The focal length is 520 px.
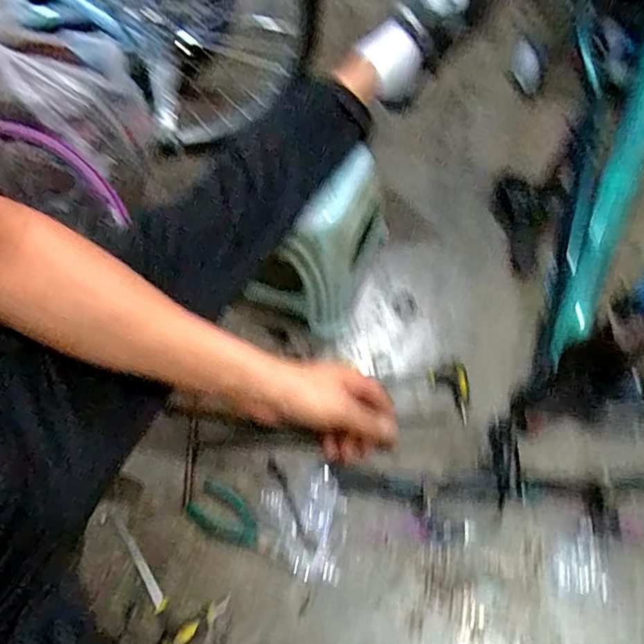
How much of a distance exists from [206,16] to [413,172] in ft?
1.71

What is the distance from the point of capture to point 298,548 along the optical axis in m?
0.72

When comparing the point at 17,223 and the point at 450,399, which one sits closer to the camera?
the point at 17,223

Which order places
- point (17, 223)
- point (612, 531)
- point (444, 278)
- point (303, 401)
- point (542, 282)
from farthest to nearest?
1. point (444, 278)
2. point (542, 282)
3. point (612, 531)
4. point (303, 401)
5. point (17, 223)

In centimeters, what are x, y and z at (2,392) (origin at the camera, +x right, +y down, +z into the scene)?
(-25.5, 5.7, 41.5)

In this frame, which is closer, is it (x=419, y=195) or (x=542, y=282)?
(x=542, y=282)

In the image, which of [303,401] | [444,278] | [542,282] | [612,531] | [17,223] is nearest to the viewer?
[17,223]

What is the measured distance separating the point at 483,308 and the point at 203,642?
68.5cm

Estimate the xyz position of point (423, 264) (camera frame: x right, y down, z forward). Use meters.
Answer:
(0.198, -0.112, 1.013)

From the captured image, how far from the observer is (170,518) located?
73.6cm

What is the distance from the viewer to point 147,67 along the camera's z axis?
834mm

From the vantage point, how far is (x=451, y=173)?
1101 millimetres

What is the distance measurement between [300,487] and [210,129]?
75.1cm

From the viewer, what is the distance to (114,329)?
0.42 m

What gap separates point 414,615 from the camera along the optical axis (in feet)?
2.24

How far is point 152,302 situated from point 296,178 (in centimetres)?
69.8

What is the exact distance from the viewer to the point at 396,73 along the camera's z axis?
3.095 feet

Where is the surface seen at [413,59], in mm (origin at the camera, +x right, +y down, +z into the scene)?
(153, -438, 870)

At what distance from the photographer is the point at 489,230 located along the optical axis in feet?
3.30

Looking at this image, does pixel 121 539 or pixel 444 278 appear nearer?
pixel 121 539

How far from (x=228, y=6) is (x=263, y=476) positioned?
85.8 cm

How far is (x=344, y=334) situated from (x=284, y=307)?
11.3cm

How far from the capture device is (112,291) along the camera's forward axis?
0.42 metres
